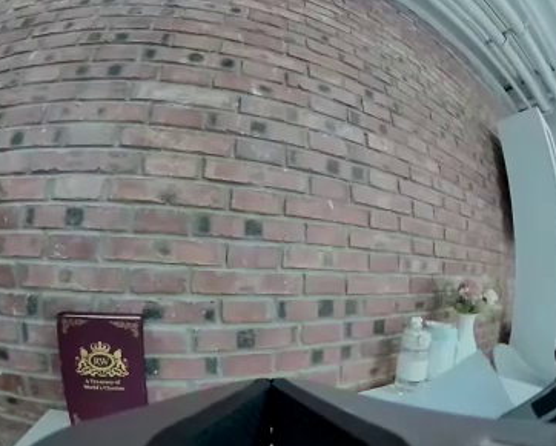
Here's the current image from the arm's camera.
Of the two, the spot at pixel (119, 97) and the spot at pixel (361, 303), which one is farther back?

the spot at pixel (361, 303)

Of the two, the spot at pixel (69, 377) and the spot at pixel (335, 186), which one is farther back?

the spot at pixel (335, 186)

Of the two, the spot at pixel (354, 308) and the spot at pixel (139, 136), which one is farther back?

the spot at pixel (354, 308)

Let me know the depth of the spot at pixel (298, 277). Report lengths in centimeters.

49.9 centimetres

What's the distance between the spot at pixel (119, 97) and the spot at pixel (335, 186) (centimeters)?

53.8 centimetres

Tell me how far it is between the spot at pixel (361, 303) and the spot at pixel (69, 377). Report lengths in centimeters.

64.9 centimetres

